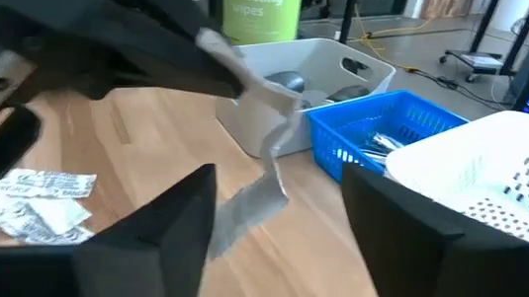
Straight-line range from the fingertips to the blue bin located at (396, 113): 12.7 inches.
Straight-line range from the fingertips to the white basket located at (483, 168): 11.4 inches.
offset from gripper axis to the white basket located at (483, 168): Right: 8.3 inches, down: 3.8 inches.
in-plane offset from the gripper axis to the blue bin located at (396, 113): Right: 6.4 inches, down: 2.9 inches.
